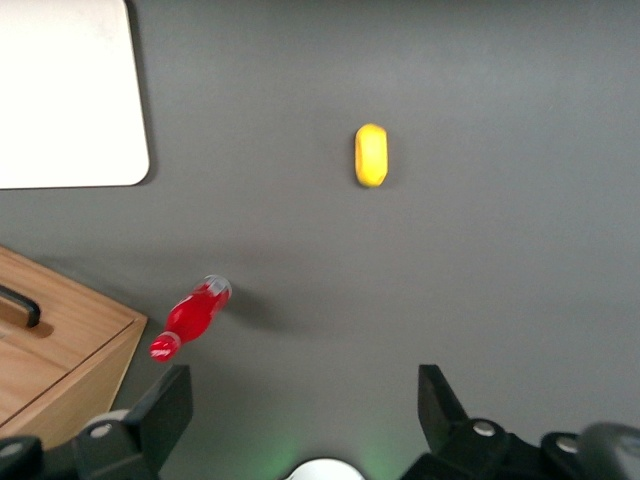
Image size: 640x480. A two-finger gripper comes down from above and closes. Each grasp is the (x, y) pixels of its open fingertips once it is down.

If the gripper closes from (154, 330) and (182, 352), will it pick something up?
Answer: Yes

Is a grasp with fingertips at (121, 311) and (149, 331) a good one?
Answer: No

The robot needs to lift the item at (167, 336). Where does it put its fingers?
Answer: [[154, 327], [187, 351]]

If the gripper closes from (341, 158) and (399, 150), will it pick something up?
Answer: Yes

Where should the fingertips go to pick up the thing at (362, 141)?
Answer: [[349, 157], [391, 154]]

